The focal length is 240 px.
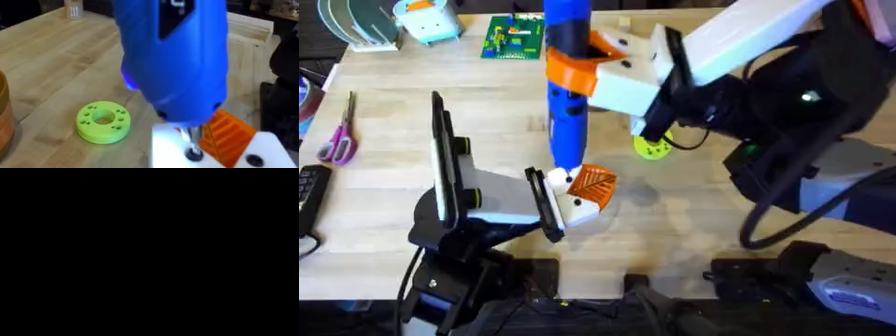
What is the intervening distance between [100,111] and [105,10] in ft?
1.807

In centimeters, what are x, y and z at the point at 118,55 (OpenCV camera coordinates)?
(-8.0, -7.3, 61.3)

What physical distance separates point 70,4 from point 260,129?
666 mm

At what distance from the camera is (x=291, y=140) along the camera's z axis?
378 millimetres

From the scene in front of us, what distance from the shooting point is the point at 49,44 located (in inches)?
24.66

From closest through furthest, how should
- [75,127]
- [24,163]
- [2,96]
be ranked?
[2,96], [24,163], [75,127]

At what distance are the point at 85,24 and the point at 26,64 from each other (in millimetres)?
294

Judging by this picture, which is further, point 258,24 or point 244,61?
point 258,24

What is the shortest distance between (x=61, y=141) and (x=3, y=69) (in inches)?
10.41

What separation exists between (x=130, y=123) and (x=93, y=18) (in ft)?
1.744

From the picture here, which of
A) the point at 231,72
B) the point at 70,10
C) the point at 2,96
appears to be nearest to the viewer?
the point at 2,96

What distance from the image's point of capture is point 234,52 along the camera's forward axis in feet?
2.302

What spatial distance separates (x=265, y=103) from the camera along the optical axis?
468mm

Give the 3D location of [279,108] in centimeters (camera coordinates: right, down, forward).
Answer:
(23.0, 4.4, 43.0)

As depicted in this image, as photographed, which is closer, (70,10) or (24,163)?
(24,163)

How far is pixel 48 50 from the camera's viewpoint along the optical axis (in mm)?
594

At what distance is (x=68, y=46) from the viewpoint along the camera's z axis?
24.68 inches

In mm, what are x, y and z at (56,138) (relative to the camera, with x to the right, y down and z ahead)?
(-144, 85, 359)

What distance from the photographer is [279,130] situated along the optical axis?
38.9cm

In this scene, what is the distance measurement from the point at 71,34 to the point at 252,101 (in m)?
0.513

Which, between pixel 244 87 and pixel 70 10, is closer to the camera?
pixel 244 87

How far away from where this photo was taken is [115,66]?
1.854 ft

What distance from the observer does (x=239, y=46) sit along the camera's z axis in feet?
2.441
